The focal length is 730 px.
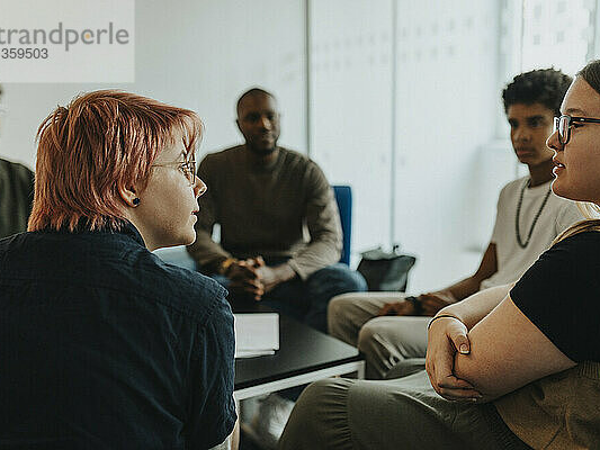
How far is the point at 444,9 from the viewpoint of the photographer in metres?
4.72

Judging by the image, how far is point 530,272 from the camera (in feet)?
4.09

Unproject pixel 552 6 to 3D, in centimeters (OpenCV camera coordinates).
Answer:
(150, -130, 433)

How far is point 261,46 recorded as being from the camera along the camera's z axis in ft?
14.8

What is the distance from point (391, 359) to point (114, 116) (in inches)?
52.2

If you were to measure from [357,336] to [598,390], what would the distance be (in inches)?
56.5

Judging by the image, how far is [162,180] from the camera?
1.17m

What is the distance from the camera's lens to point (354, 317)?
103 inches

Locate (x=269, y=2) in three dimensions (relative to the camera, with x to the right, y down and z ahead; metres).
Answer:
(-0.19, -1.38, 4.52)

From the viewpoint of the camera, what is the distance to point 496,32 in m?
4.91

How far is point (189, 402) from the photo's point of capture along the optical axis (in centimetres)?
105

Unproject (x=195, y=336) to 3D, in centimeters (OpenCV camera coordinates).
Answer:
(-15, 16, 102)

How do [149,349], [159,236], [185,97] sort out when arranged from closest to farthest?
[149,349], [159,236], [185,97]

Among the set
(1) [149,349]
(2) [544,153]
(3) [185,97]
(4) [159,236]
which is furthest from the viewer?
(3) [185,97]

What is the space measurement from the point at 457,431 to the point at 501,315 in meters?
0.30

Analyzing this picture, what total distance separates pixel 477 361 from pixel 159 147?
68 centimetres

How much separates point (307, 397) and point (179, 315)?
0.69 metres

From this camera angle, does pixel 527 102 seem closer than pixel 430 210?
Yes

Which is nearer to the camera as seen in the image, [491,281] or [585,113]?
[585,113]

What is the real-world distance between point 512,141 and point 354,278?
0.98 meters

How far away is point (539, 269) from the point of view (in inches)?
48.4

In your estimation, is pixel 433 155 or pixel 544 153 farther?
pixel 433 155

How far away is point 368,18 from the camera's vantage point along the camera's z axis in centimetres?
474
